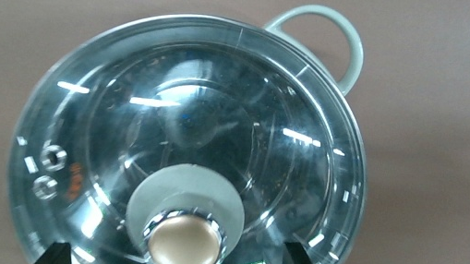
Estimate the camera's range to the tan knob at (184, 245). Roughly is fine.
18 cm
